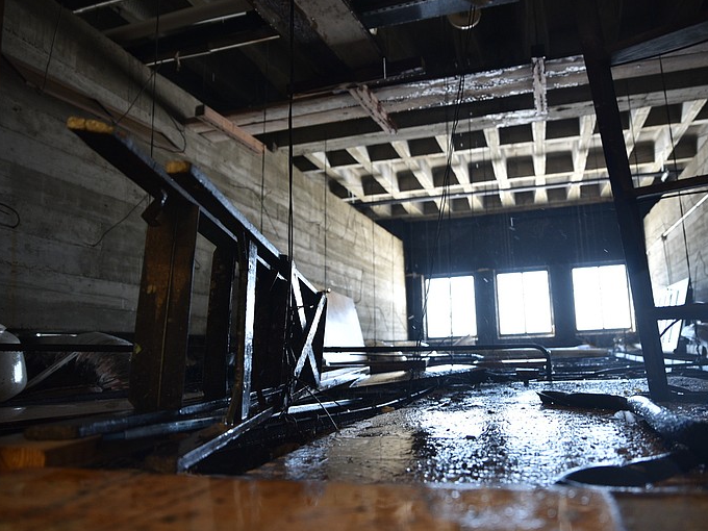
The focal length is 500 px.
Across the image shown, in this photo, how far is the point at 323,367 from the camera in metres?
4.13

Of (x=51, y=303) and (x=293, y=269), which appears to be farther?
(x=51, y=303)

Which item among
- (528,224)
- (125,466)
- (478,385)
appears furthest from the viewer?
(528,224)

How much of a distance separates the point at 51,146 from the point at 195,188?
8.97 feet

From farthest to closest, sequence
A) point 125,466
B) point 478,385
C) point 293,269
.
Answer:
point 478,385, point 293,269, point 125,466

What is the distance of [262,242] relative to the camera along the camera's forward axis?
2.38 meters

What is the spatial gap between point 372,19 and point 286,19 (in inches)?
27.9

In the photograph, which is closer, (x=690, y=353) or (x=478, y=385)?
(x=478, y=385)

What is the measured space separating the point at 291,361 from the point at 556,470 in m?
1.53

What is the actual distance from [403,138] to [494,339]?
7436 millimetres

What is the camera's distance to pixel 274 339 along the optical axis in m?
2.85

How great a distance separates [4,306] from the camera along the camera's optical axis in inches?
137

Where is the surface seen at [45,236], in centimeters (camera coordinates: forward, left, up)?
(381, 234, 22)

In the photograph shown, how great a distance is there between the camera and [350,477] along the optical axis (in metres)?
1.59

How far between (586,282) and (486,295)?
245 cm

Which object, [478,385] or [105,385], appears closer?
[105,385]

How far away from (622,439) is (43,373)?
142 inches

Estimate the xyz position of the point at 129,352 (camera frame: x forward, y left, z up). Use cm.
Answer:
(382, 172, -67)

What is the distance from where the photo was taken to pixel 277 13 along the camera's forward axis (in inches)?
153

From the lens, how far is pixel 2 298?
11.4 ft

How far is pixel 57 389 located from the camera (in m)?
3.55

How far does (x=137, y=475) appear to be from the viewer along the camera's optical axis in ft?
4.26

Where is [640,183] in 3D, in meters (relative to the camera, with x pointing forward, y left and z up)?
(10.19, -5.94, 1.69)
